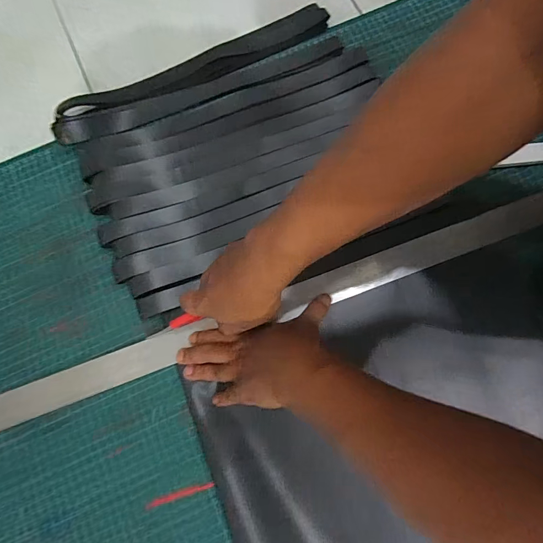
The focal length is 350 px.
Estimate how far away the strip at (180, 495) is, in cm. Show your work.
Opposite edges: (146, 506), (213, 483)
True span: about 7.9 cm
Apparent span = sqrt((213 - 146)^2 + (506 - 483)^2) = 71 px
Distance from the camera = focal length * true span / apparent span = 350 * 7.9 / 71 = 38.9 cm
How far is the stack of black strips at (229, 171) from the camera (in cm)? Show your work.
Opposite edges: (87, 206), (378, 83)
True span: about 41.1 cm
Apparent span = sqrt((378 - 87)^2 + (206 - 83)^2) = 316 px
Distance from the camera = focal length * true span / apparent span = 350 * 41.1 / 316 = 45.5 cm
